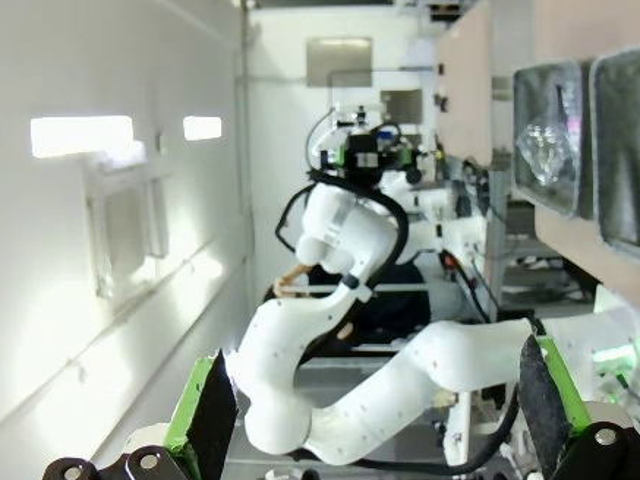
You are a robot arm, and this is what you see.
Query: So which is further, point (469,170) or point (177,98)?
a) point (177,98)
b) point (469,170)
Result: a) point (177,98)
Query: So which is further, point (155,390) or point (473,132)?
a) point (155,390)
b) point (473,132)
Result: a) point (155,390)
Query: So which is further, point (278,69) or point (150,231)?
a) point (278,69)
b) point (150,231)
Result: a) point (278,69)
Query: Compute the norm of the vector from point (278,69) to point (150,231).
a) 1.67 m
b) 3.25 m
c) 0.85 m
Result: b) 3.25 m
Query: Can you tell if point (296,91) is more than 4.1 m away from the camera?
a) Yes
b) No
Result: a) Yes
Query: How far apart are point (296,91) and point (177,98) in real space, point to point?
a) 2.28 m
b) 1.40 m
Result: a) 2.28 m
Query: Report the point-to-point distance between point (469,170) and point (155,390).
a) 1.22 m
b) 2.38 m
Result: b) 2.38 m
